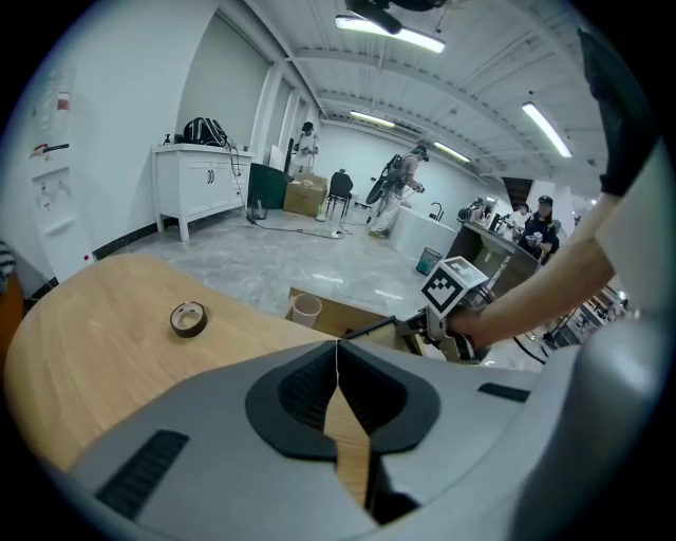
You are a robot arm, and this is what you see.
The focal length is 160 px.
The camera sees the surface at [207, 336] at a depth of 7 inches.
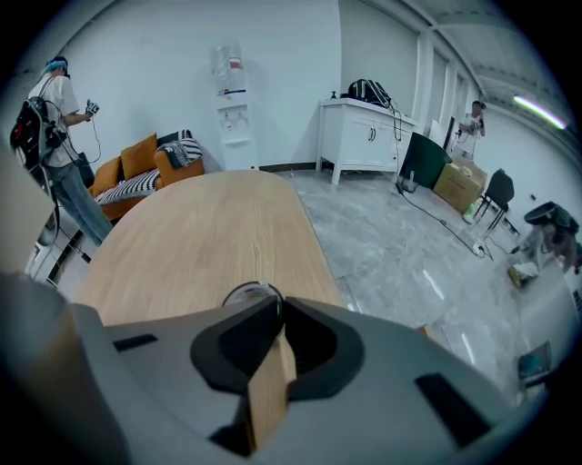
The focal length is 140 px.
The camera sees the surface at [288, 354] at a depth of 4 inches.
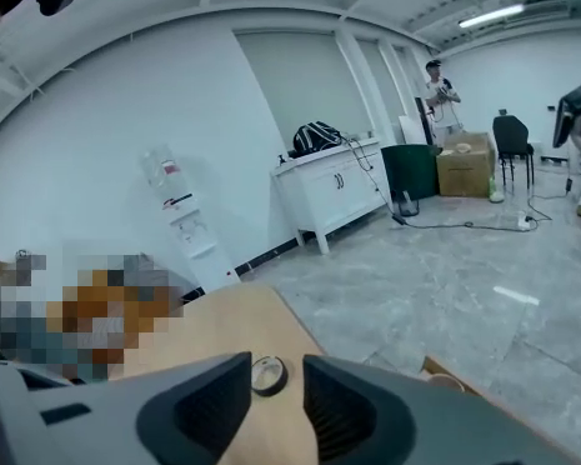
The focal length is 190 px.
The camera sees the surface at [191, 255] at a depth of 51 inches.
